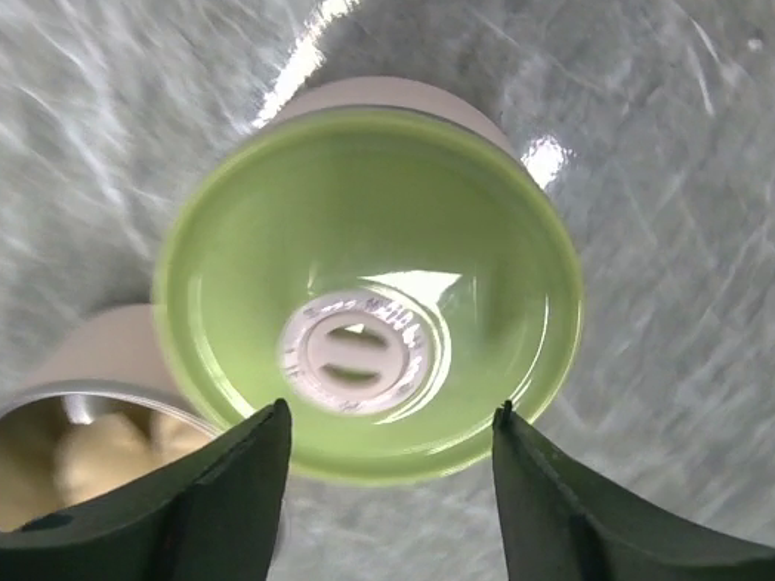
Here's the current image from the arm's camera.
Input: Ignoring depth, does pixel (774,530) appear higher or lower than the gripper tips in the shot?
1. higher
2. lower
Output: 2
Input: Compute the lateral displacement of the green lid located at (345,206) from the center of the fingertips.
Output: 1.1 cm to the left
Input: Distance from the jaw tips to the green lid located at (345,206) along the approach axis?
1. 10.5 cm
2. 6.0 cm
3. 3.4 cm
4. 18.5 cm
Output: 3
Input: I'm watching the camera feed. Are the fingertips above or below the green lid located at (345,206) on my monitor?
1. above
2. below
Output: 2
